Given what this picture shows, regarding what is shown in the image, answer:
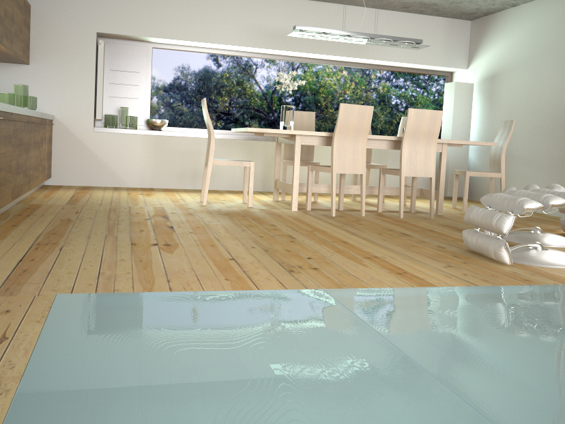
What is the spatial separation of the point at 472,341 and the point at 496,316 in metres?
0.38

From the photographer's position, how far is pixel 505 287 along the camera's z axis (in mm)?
2938

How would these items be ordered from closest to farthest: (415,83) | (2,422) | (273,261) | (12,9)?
(2,422) → (273,261) → (12,9) → (415,83)

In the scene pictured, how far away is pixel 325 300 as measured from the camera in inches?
99.9

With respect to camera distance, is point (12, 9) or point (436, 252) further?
point (12, 9)

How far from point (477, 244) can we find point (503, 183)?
9.90 ft

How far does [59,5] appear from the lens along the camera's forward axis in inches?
270

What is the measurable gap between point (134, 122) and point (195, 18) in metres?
1.46

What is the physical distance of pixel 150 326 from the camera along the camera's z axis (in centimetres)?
209

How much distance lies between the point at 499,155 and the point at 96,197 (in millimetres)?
4230

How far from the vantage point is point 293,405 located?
152cm

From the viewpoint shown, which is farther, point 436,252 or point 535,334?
point 436,252

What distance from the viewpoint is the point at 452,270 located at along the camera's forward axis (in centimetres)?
329

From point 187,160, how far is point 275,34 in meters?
1.92

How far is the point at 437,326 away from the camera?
224 centimetres

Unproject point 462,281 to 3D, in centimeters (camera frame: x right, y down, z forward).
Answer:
(91, 35, 302)

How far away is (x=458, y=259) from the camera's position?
11.8ft

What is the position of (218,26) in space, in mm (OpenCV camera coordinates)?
(-777, -2261, 7310)

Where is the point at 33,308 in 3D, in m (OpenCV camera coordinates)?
(-0.89, 0.35, 2.23)

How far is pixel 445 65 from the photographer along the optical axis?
813 cm

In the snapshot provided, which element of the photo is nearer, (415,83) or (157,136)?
(157,136)

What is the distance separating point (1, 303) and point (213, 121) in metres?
5.79

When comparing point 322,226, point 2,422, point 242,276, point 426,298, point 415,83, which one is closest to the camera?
point 2,422
